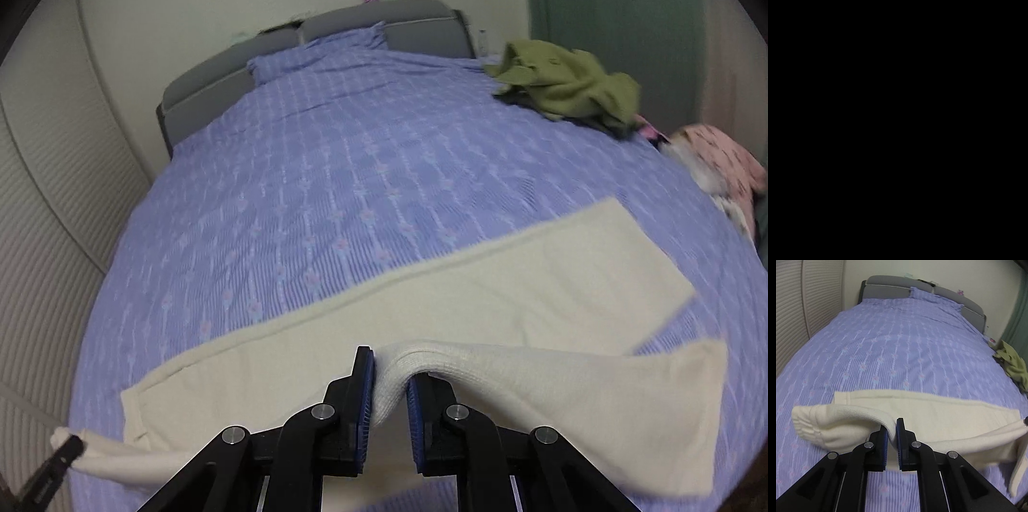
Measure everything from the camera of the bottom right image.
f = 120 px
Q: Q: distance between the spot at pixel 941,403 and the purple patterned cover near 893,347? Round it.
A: About 30 centimeters
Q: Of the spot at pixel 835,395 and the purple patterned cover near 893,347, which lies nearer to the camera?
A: The spot at pixel 835,395
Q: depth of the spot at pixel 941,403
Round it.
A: About 35 centimeters
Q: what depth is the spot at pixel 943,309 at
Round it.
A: About 102 centimeters
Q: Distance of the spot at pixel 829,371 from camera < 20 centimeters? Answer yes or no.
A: No
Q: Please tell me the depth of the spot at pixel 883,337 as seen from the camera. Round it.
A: About 53 centimeters
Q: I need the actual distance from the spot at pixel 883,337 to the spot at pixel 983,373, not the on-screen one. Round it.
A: About 56 centimeters
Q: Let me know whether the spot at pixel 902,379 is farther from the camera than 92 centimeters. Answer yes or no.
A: No
